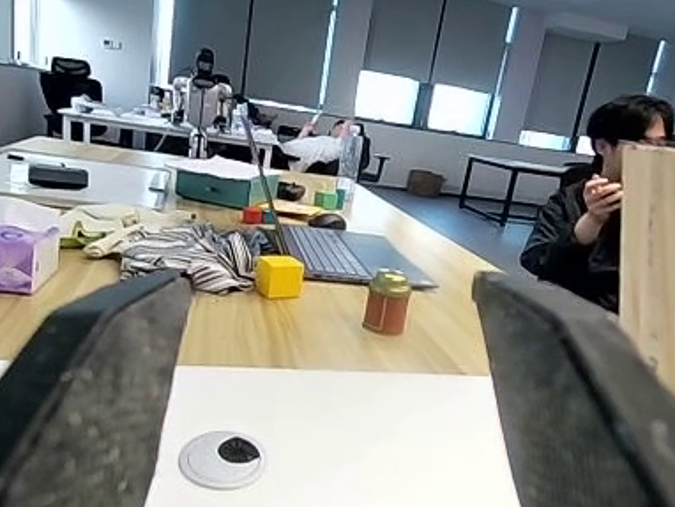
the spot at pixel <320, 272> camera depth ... 76.0 cm
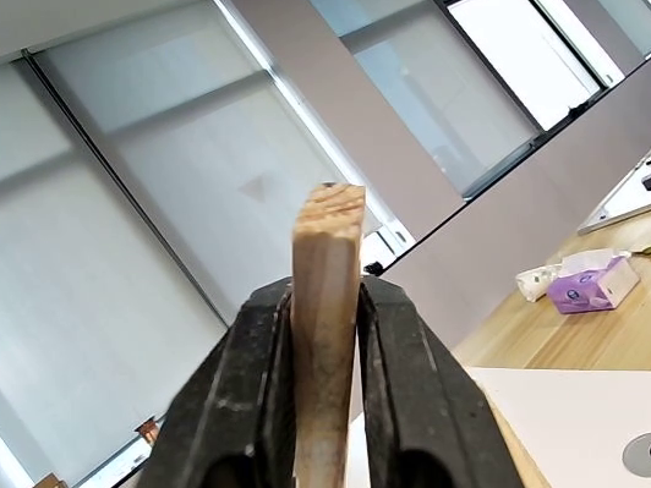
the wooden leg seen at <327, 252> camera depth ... 7.4 cm
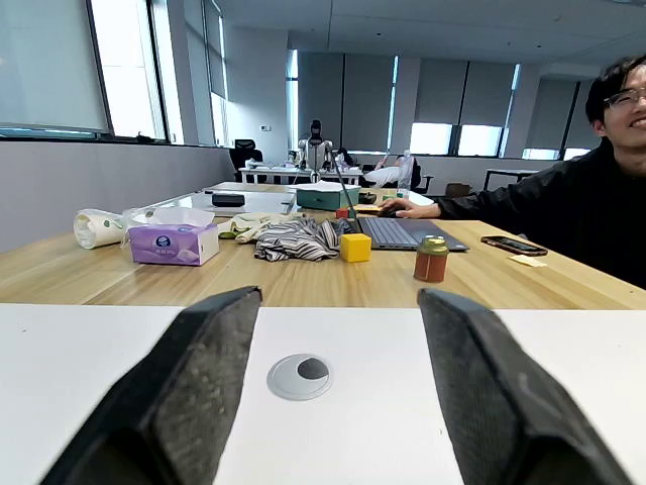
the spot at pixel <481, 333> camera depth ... 6.5 cm
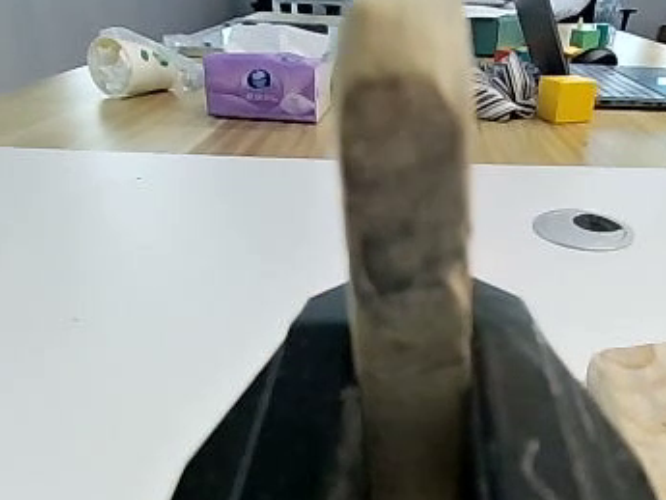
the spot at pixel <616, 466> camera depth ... 5.5 cm
